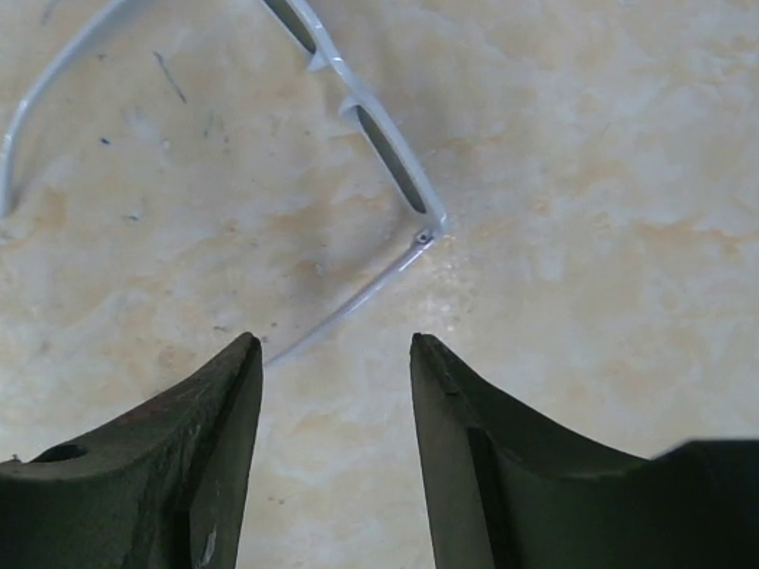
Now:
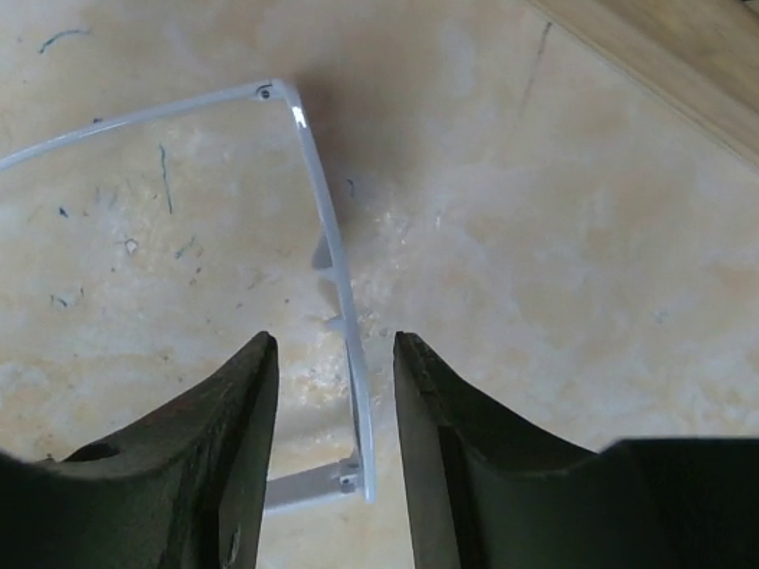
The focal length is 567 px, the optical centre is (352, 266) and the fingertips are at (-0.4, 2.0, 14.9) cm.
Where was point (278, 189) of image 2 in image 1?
[257, 43]
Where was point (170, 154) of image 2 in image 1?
[165, 56]
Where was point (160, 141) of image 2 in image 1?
[153, 49]
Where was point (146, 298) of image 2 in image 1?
[196, 184]
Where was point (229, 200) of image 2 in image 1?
[224, 71]
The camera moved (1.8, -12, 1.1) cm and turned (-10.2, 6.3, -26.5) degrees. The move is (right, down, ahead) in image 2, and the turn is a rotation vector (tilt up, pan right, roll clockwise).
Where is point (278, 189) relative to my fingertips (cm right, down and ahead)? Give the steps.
In image 1: (257, 43)
Lens distortion: small
With the camera's turn undone = (257, 43) rotated by (10.2, -6.3, 26.5) degrees = (329, -122)
Disparity in y = -122 - 189 = -311 px
Pixels from centre = -122 - 266 = -388 px
Depth = (focal length * move down - pixels from centre * move ahead) / disparity = (567 * (-12) - (-388) * 1.1) / (-311) = (-6804 - (-426.8)) / (-311) = -6377.2 / (-311) = 20.5 cm
Right of the camera = (x - centre x) * depth / focal length = (278 - 352) * 20.5 / 567 = -2.7 cm
Down from the camera = (y - centre y) * depth / focal length = (189 - 266) * 20.5 / 567 = -2.8 cm
From the fingertips = (right, down, depth) - fingertips = (-2.7, -2.8, 20.5) - (-0.4, 2.0, 14.9) = (-2.3, -4.8, 5.6) cm
Between the fingers? no
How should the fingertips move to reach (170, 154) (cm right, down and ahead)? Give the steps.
In image 1: (165, 56)
Lens distortion: small
With the camera's turn undone = (165, 56) rotated by (10.2, -6.3, 26.5) degrees = (229, -164)
Disparity in y = -164 - 154 = -318 px
Pixels from centre = -164 - 266 = -430 px
Depth = (focal length * move down - pixels from centre * move ahead) / disparity = (567 * (-12) - (-430) * 1.1) / (-318) = (-6804 - (-473)) / (-318) = -6331 / (-318) = 19.9 cm
Right of the camera = (x - centre x) * depth / focal length = (170 - 352) * 19.9 / 567 = -6.4 cm
Down from the camera = (y - centre y) * depth / focal length = (154 - 266) * 19.9 / 567 = -3.9 cm
From the fingertips = (right, down, depth) - fingertips = (-6.4, -3.9, 19.9) - (-0.4, 2.0, 14.9) = (-6.0, -5.9, 5.0) cm
Between the fingers? no
